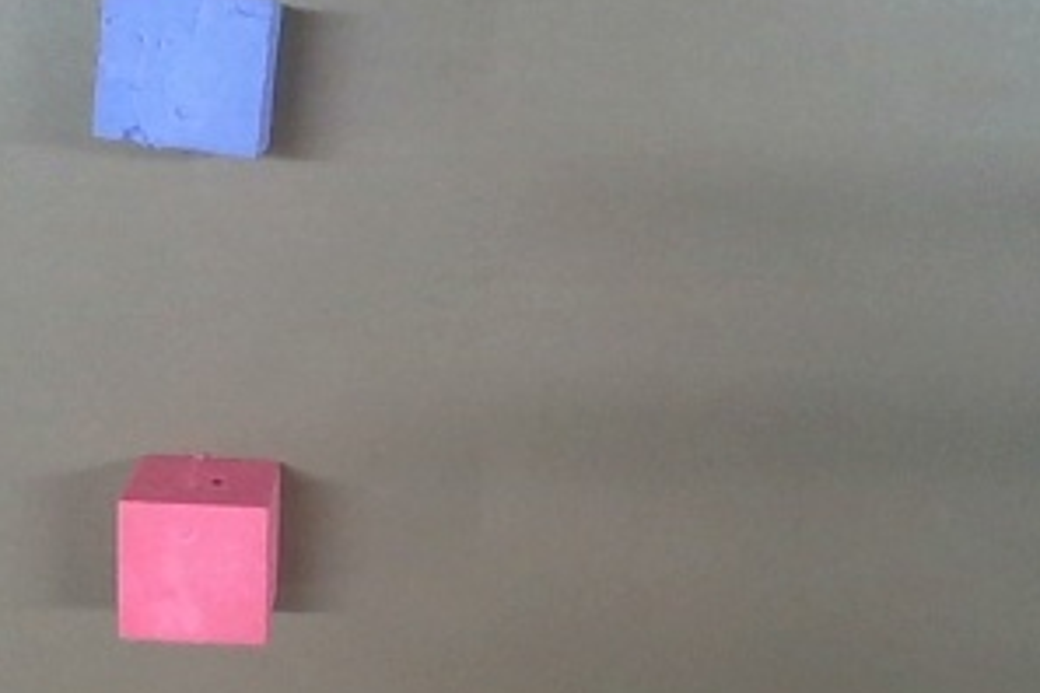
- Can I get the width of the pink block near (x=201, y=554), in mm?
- 64 mm
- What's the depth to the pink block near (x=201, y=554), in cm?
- 53.7 cm
